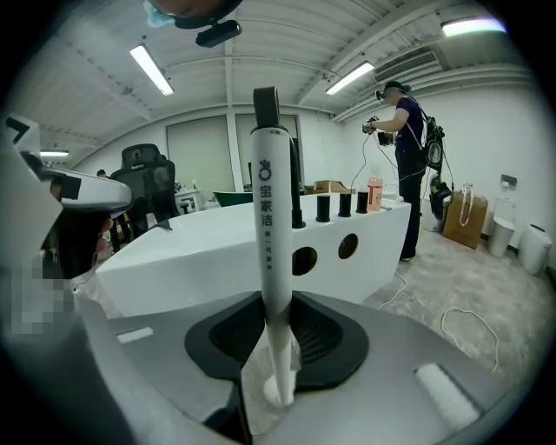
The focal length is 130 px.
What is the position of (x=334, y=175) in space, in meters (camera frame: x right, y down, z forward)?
(1.620, -1.441, 3.512)

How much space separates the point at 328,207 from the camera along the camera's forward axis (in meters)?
0.392

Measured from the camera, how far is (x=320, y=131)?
306.8 cm

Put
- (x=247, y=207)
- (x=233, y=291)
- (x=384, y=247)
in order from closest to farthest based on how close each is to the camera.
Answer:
1. (x=233, y=291)
2. (x=384, y=247)
3. (x=247, y=207)

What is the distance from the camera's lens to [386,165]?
2.343 meters

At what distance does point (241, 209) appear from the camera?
35.44 inches

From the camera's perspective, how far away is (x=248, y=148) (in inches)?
115.24

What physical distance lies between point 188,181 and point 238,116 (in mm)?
1999

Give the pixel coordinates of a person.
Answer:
(407, 130)

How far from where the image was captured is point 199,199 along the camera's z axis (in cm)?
260.3

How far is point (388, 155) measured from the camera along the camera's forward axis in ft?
7.220

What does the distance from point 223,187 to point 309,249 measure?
3183 mm

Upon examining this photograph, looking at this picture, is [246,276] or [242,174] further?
[242,174]

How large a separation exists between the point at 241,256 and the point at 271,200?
11.05 inches

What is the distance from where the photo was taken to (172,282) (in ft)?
0.892

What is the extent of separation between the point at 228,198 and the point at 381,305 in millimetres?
2564

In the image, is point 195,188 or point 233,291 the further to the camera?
point 195,188

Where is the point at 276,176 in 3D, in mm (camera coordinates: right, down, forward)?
(-1, -27, 71)
